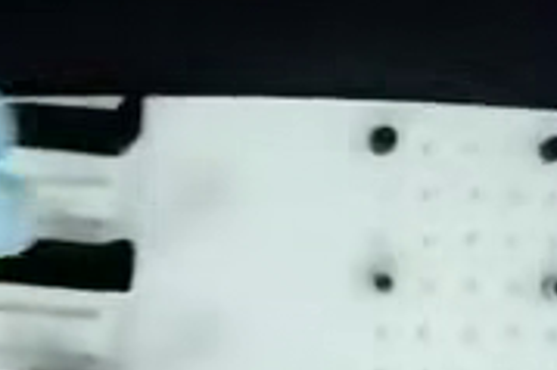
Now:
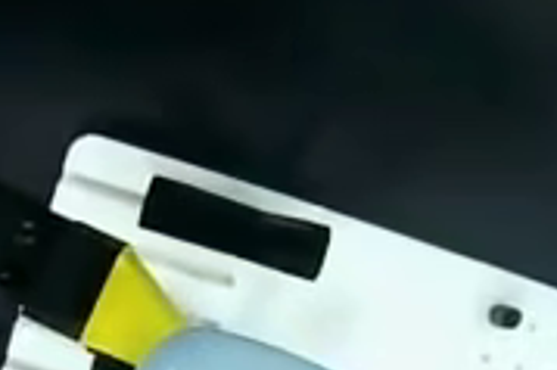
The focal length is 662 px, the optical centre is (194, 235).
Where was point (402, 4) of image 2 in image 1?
out of view
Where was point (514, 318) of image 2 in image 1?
[393, 139]
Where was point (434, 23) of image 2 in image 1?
out of view
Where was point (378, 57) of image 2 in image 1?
out of view
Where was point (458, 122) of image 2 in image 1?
out of view
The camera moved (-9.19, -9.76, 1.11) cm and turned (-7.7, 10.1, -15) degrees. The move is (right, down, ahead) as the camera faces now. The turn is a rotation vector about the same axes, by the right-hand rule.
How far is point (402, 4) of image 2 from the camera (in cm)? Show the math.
Same point in image 1: out of view, so can't triangulate
Depth ≈ 27.3 cm
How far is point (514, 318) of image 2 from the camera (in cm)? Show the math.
Same point in image 1: (393, 139)
Lens distortion: too large to triangulate
Depth ≈ 26.3 cm
